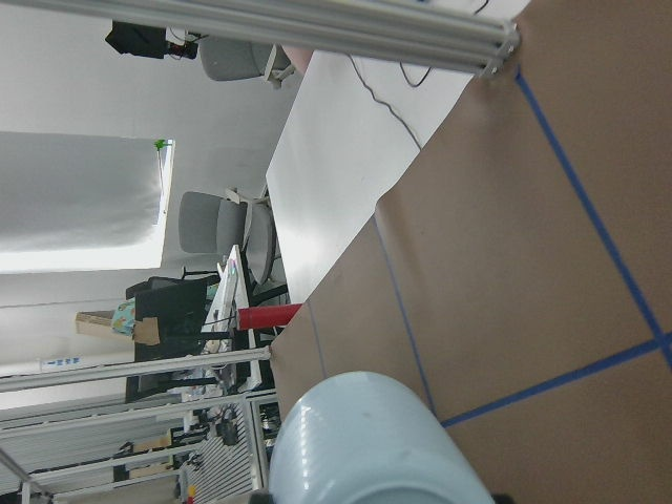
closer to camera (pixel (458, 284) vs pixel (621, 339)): Pixel (621, 339).
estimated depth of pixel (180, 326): 233.3 cm.
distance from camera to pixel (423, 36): 54.6 cm.
